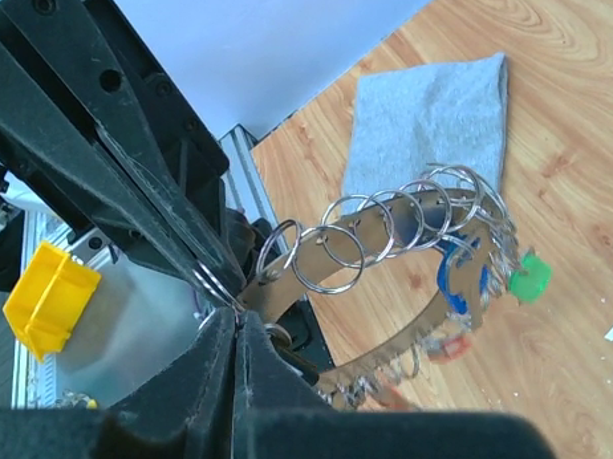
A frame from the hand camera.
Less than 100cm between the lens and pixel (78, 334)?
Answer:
yes
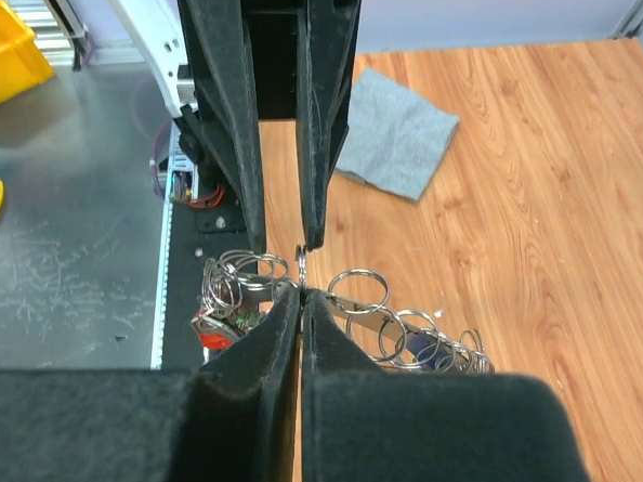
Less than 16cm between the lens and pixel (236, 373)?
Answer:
yes
